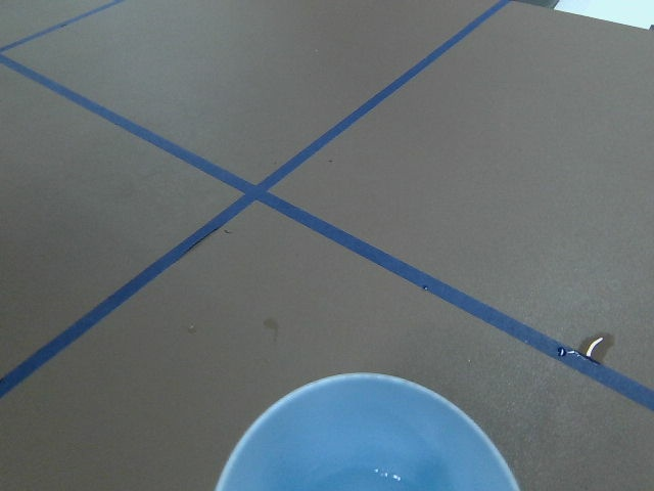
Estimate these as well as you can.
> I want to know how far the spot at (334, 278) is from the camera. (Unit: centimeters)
27.1 cm
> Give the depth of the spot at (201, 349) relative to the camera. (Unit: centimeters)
24.4 cm
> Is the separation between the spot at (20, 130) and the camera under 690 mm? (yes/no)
yes
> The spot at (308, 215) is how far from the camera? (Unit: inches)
12.1 in
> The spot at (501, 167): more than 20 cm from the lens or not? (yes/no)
yes
